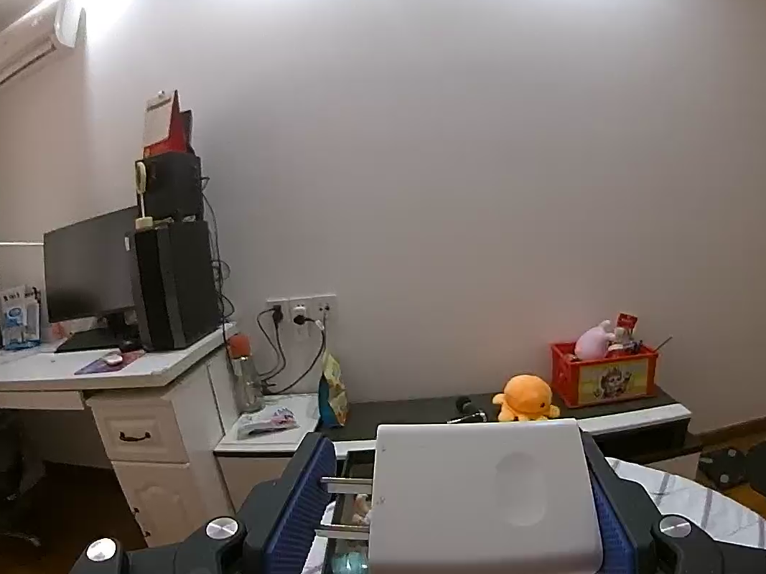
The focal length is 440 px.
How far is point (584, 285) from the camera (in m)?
1.48
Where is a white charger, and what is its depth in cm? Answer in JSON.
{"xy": [491, 506], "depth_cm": 9.0}
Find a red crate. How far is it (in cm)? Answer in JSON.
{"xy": [606, 374], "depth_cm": 132.8}
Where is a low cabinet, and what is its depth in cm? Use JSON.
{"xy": [634, 420], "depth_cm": 121.1}
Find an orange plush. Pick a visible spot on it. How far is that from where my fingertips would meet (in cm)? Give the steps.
Where the fingertips would meet: pixel (442, 440), depth ≈ 13.1 cm
Orange plush: pixel (527, 399), depth ≈ 124.2 cm
Forward = object depth - fingertip depth = 124.2 - 13.1 = 111.1 cm
Right of the fingertips ≈ 24.1 cm
Down from the fingertips ≈ 17.7 cm
Distance = √(forward² + right² + down²) = √(111.1² + 24.1² + 17.7²) = 115.1 cm
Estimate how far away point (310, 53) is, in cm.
124.4
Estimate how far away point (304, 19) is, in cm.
121.1
